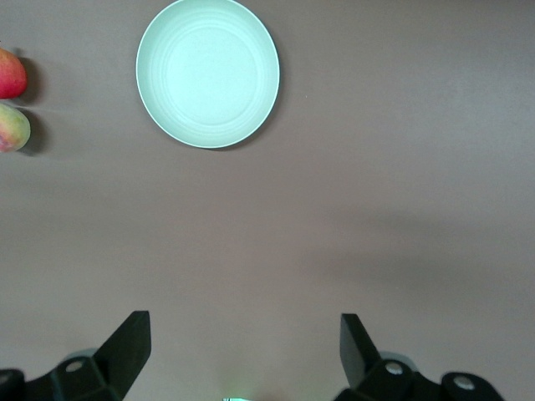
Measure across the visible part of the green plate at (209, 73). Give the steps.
True span ≈ 22.8 cm
Opposite edges: (136, 73), (279, 73)
Span in pixels = 279 - 136 = 143 px
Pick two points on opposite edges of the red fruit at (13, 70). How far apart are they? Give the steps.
True span ≈ 6.5 cm
Opposite edges: (13, 54), (13, 97)
Span in pixels = 97 - 54 = 43 px
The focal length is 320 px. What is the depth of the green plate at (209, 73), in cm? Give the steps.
Distance from the camera = focal length * true span / span in pixels = 320 * 22.8 / 143 = 51.0 cm
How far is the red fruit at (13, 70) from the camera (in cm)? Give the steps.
Distance from the camera = focal length * true span / span in pixels = 320 * 6.5 / 43 = 48.4 cm
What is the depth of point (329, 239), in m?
0.576
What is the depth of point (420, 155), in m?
0.536
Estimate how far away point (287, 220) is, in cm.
57.3
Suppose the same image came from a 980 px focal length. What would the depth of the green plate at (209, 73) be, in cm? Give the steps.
Distance from the camera = focal length * true span / span in pixels = 980 * 22.8 / 143 = 156.3 cm
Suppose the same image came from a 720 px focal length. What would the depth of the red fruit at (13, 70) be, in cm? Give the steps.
Distance from the camera = focal length * true span / span in pixels = 720 * 6.5 / 43 = 108.8 cm
